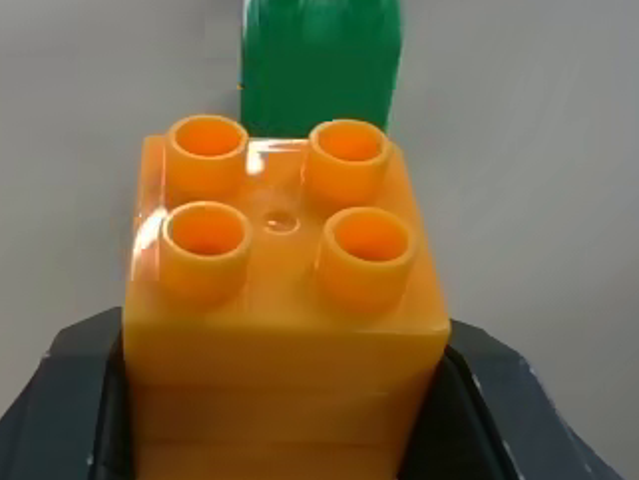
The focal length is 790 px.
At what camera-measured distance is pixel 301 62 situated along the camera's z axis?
6.78 inches

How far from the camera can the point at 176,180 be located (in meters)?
0.091

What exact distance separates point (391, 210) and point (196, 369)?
0.029 metres

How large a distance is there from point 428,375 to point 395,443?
0.036 ft

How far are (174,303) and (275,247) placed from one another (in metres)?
0.014

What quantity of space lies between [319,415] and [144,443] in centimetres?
2.0

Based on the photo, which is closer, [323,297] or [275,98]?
[323,297]

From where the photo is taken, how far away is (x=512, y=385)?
0.078 metres

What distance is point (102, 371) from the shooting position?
0.245 ft

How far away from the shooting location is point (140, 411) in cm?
8.4

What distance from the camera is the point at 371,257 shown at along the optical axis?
0.281 feet

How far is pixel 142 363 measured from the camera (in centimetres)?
8.0

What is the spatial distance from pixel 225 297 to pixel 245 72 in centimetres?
10.7

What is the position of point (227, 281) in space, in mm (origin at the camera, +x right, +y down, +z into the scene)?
(-9, 4, 78)

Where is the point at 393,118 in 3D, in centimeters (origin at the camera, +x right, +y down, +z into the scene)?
(1.8, -3.1, 20.7)

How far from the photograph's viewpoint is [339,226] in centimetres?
8.3

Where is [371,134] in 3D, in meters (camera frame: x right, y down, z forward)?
(0.006, -0.013, 0.097)

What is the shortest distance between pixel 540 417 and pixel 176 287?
0.119 feet

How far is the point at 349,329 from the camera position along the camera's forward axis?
7.9 centimetres
